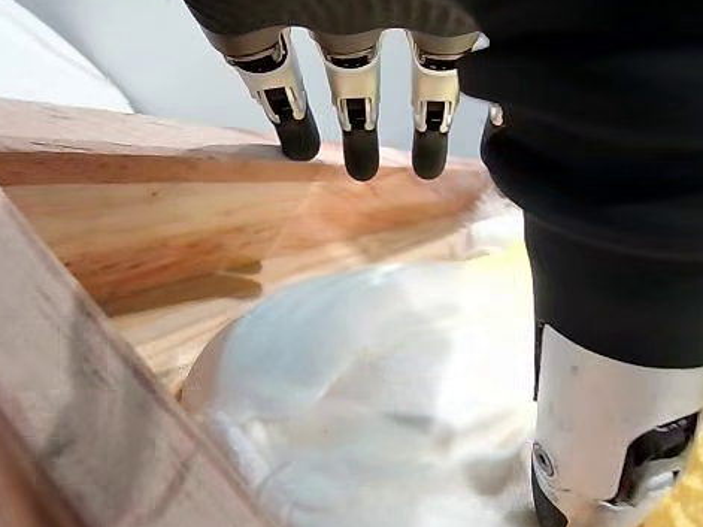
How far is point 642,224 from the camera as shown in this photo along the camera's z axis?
4.6cm

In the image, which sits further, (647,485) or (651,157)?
(647,485)

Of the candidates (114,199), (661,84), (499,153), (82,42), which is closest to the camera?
(661,84)

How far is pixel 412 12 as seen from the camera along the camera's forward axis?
0.092 meters

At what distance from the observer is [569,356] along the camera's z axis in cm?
6.5

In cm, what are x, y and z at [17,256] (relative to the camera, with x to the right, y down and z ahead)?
(-5.5, -0.1, 8.3)

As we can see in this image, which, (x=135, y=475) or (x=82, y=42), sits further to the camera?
(x=82, y=42)

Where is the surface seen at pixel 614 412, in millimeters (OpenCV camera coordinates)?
(40, 23, 64)

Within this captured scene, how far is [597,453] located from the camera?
0.069m

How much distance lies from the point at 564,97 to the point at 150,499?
0.075 m

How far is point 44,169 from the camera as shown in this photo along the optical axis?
110 mm

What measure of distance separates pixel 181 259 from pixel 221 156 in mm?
42

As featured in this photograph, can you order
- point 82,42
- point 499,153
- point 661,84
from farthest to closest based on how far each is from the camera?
1. point 82,42
2. point 499,153
3. point 661,84

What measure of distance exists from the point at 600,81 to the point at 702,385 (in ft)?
0.153

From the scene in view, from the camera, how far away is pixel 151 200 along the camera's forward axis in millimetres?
137

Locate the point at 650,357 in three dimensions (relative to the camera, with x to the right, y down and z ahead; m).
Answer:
(0.040, 0.013, 0.056)

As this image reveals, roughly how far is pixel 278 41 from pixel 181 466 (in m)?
0.109

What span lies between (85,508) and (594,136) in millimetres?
78

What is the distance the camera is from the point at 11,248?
3.27 inches

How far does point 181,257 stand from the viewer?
6.60 inches

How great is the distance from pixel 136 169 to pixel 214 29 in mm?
41

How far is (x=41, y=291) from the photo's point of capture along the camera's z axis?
0.264 feet
